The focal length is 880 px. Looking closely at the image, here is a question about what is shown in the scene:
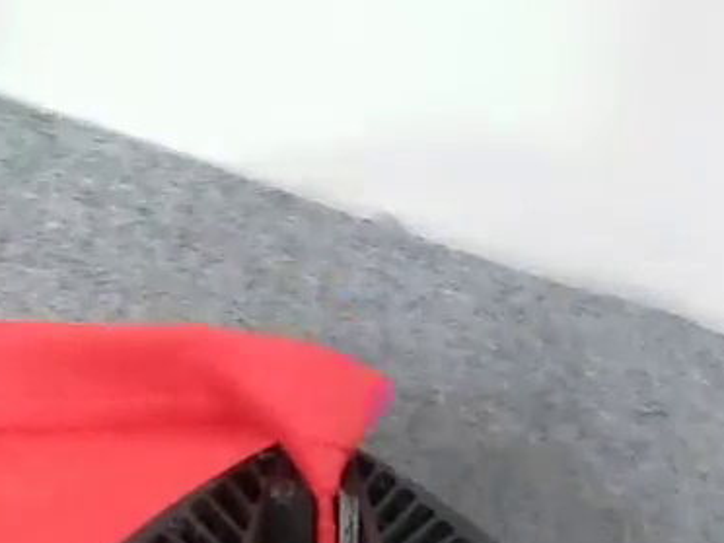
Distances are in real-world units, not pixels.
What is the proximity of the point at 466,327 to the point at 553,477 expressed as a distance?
0.054 m

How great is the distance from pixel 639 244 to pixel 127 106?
178 mm

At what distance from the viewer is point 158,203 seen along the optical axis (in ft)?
0.941

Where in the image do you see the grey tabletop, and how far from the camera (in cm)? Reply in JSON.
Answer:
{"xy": [678, 501], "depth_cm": 26.5}

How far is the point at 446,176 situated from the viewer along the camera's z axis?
293 mm

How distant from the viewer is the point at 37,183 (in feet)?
0.926

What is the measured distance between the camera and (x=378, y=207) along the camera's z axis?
30.3 centimetres

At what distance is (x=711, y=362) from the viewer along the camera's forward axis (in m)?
0.293

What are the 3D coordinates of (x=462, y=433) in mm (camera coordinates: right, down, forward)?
(30, 49, 263)

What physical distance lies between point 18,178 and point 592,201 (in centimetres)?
18.4

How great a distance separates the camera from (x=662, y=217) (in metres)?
0.288

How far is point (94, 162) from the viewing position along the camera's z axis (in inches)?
11.42

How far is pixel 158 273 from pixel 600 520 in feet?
0.500

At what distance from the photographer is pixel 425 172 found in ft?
0.964

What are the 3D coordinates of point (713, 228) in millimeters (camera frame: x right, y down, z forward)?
(113, -14, 286)

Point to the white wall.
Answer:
(520, 51)

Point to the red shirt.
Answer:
(74,440)
